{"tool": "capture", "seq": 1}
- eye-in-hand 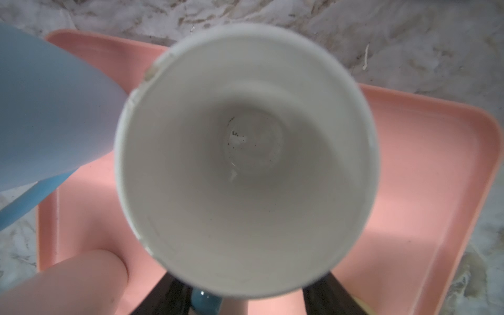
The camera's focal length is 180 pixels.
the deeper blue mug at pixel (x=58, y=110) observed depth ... 9.0 centimeters.
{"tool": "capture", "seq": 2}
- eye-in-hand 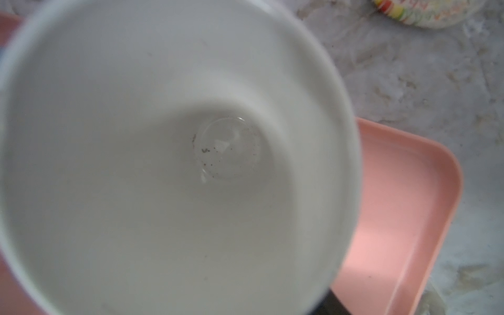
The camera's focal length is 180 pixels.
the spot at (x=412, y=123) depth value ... 13.9 centimeters.
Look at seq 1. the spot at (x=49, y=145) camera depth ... 8.9 centimeters.
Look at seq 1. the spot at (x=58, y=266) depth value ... 14.8 centimeters.
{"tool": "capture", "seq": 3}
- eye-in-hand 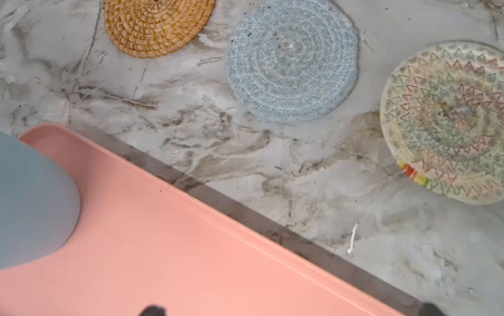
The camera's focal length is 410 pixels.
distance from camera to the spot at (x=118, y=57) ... 36.1 centimeters.
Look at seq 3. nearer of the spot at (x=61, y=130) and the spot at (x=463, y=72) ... The spot at (x=463, y=72).
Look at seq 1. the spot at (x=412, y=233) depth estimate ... 15.9 centimeters.
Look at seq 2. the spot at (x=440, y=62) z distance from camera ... 13.4 centimeters.
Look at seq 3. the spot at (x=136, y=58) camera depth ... 35.5 centimeters.
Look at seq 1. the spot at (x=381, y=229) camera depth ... 16.1 centimeters.
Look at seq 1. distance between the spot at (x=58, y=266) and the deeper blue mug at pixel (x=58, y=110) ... 13.7 centimeters.
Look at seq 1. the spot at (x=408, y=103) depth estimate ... 14.0 centimeters.
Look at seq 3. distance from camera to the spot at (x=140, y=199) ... 31.9 centimeters.
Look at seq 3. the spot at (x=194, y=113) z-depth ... 32.7 centimeters.
